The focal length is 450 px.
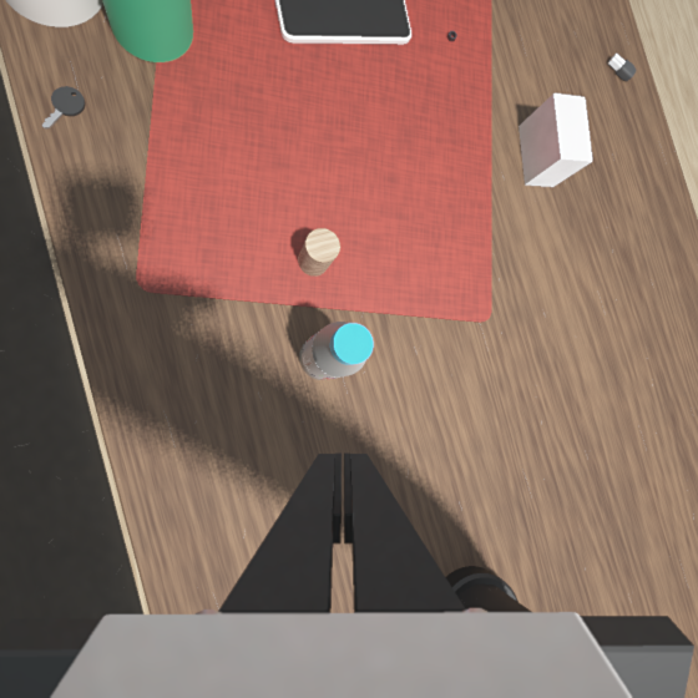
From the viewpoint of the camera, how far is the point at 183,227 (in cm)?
41.9

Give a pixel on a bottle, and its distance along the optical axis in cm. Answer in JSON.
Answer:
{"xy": [335, 350], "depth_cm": 32.7}

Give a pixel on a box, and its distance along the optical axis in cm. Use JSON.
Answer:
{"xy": [555, 141], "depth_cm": 47.4}

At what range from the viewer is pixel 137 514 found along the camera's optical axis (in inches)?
15.20

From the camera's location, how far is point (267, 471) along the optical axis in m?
0.417

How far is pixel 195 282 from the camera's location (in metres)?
0.416

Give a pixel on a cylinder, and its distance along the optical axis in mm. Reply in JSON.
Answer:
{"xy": [318, 252], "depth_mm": 400}

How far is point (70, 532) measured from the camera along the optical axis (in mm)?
734

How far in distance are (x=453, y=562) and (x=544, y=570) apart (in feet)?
0.350

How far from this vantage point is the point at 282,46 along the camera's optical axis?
46.3 cm

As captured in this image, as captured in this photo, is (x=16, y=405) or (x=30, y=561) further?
(x=16, y=405)

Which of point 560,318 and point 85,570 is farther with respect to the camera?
point 85,570

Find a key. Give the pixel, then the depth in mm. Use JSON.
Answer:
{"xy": [65, 105], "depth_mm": 403}

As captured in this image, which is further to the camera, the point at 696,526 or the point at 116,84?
the point at 696,526

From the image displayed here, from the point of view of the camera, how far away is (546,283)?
0.518 m

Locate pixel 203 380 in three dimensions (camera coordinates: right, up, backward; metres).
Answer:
(-0.132, -0.029, -0.411)

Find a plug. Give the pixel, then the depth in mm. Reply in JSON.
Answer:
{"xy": [622, 67], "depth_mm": 567}

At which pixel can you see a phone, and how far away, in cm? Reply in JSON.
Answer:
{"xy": [344, 21], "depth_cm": 47.5}

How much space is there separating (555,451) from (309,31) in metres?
0.513

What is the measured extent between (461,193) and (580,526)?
0.387 metres

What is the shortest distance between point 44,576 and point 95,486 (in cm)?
31.4

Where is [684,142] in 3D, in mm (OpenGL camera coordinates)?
(1166, 716, -1574)

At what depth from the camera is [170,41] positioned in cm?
41.0
